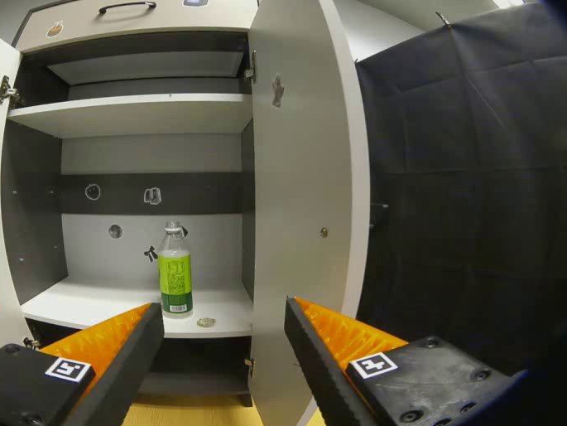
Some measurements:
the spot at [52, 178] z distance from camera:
482 mm
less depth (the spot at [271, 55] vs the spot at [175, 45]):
the spot at [271, 55]
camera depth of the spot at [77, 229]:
574 mm
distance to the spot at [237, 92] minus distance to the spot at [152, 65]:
178 mm
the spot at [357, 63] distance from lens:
1192 mm
